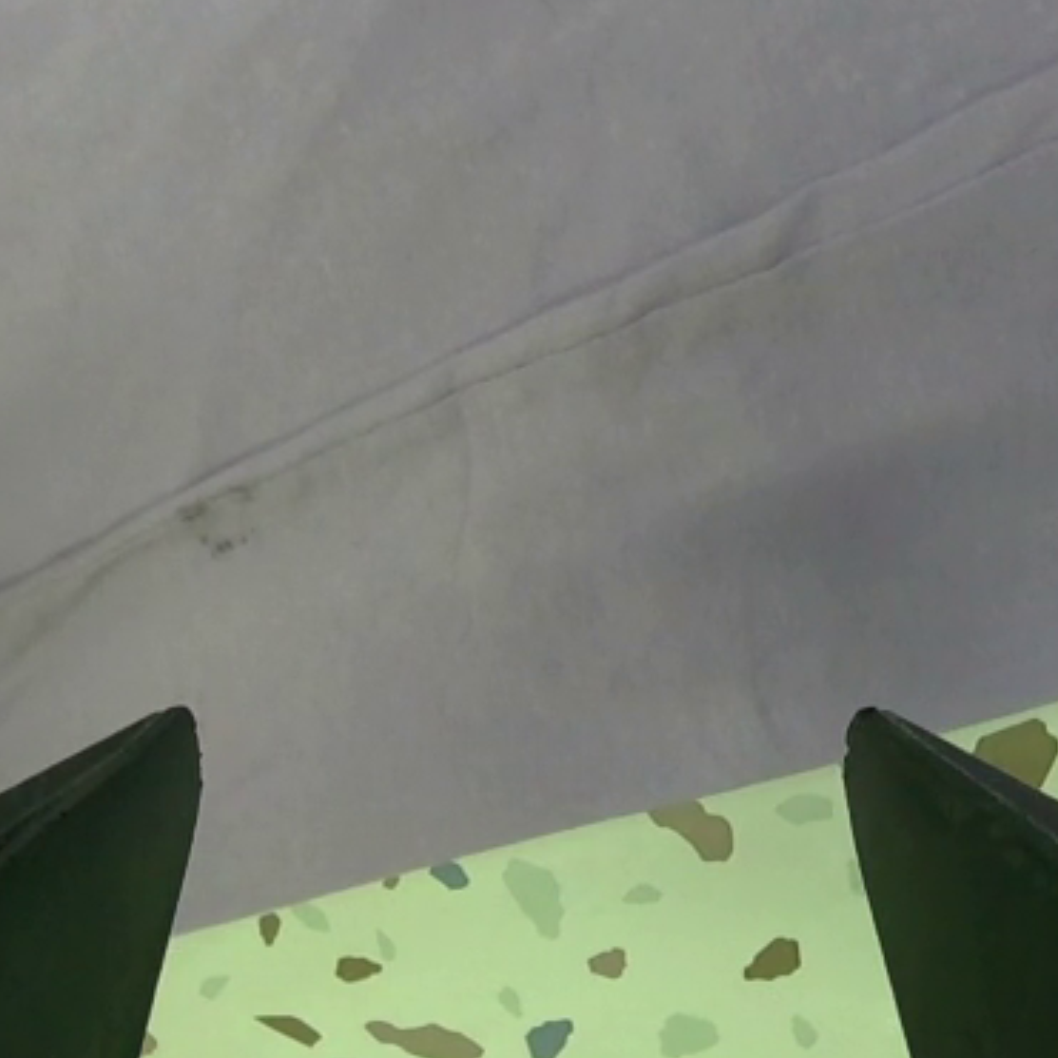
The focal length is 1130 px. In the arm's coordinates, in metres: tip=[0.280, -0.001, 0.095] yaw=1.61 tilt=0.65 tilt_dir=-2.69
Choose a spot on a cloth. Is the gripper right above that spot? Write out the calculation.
Cloth: at (543, 355)
Spot straight below the gripper: (649, 574)
Offset right in the picture ≈ -0.022 m
Offset up in the picture ≈ 0.043 m
Picture right, in the arm's axes = (cos(yaw), sin(yaw)) = (cos(1.61), sin(1.61)) = (-0.039, 0.999)
Picture up, in the arm's axes = (-sin(yaw), cos(yaw)) = (-0.999, -0.039)
Move = offset right × picture right + offset up × picture up = -0.022 × (-0.039, 0.999) + 0.043 × (-0.999, -0.039) = (-0.042, -0.024) m
Target = tip + move = (0.280, -0.001) + (-0.042, -0.024) = (0.238, -0.025) m
Distance to move = √((-0.042)² + (-0.024)²) = 0.048 m
Lined up (within 0.02 m)? 0.048 ≥ 0.02, so no
